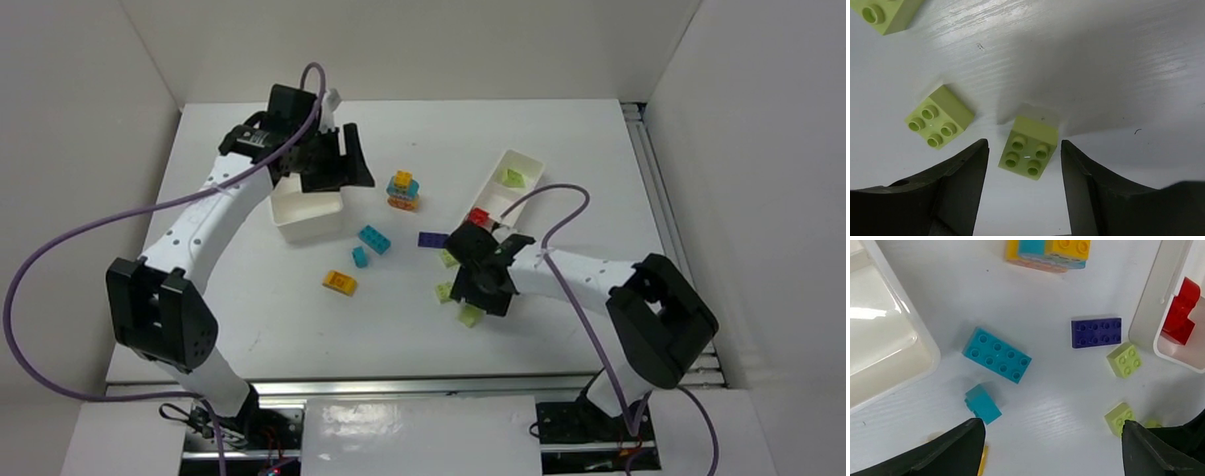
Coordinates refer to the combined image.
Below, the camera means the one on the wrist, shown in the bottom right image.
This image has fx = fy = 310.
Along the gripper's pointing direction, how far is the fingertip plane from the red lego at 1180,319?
22 centimeters

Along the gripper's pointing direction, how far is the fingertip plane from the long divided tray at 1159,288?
24 centimeters

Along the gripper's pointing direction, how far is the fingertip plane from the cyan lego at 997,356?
14 centimeters

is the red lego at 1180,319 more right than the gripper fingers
yes

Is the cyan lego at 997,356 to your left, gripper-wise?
yes

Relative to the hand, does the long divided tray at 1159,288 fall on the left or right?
right

